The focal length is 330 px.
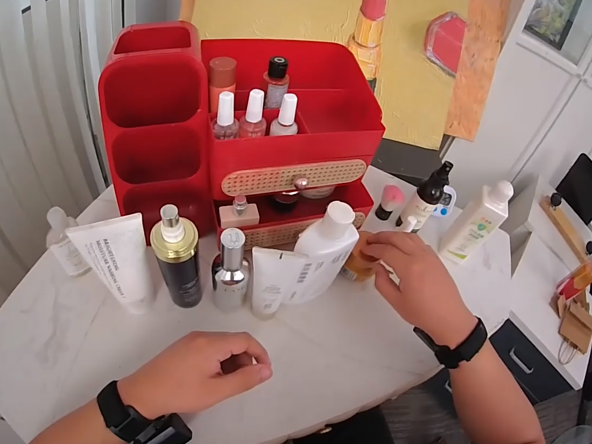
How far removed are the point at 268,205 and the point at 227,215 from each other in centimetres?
9.9

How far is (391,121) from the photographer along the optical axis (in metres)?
0.895

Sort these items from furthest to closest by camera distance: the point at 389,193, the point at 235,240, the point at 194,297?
the point at 389,193 → the point at 194,297 → the point at 235,240

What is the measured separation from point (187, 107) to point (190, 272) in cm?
18.3

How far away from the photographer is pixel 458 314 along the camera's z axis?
0.323m

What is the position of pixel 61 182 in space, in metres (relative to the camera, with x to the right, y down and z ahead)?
(-0.580, -0.083, 0.662)

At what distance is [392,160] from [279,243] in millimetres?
559

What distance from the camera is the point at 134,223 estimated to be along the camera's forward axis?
0.883 feet

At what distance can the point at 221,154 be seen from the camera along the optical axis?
13.77 inches

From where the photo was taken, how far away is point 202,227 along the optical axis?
0.461m

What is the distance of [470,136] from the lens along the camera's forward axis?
3.338ft

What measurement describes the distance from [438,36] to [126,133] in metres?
0.910

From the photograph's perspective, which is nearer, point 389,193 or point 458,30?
point 389,193

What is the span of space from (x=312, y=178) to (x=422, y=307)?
0.678ft

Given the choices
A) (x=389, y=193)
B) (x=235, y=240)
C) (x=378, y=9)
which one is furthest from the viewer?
(x=378, y=9)

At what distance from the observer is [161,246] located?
29.4 centimetres

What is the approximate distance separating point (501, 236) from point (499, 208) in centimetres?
21.1

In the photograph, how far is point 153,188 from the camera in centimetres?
39.1

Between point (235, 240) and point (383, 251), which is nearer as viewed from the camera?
point (235, 240)

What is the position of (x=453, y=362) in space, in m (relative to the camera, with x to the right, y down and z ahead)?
(0.178, 0.167, 0.327)

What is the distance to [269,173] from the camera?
0.391m

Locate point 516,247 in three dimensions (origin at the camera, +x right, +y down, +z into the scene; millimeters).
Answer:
(787, 105, 995)
